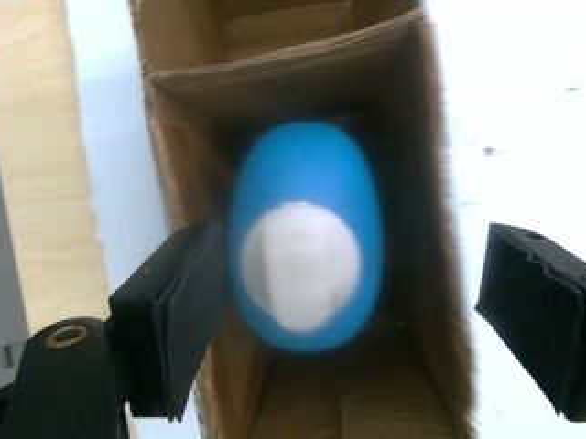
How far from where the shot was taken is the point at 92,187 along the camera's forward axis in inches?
12.90

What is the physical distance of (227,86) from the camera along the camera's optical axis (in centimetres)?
15.5

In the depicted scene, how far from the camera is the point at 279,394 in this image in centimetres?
21.3

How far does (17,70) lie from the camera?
33.8cm

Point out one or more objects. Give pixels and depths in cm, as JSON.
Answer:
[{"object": "bottle", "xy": [304, 169], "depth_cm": 13.5}]

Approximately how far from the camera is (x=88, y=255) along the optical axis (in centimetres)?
33.7

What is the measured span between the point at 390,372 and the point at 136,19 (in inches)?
7.73

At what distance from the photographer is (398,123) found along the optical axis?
0.18 m

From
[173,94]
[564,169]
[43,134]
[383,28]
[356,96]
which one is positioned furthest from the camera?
[43,134]

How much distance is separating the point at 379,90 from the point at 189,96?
10.4 centimetres

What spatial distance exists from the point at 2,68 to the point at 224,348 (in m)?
0.33

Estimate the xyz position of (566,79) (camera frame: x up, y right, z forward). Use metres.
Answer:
(0.103, 0.202, 0.281)

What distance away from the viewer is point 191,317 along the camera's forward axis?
0.262ft

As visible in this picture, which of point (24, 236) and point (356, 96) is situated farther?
point (24, 236)

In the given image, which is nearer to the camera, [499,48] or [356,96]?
[356,96]

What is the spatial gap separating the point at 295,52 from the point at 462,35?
213 mm

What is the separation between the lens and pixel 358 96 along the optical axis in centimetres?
21.1

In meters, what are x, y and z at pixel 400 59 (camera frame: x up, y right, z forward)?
(0.065, 0.044, 0.159)
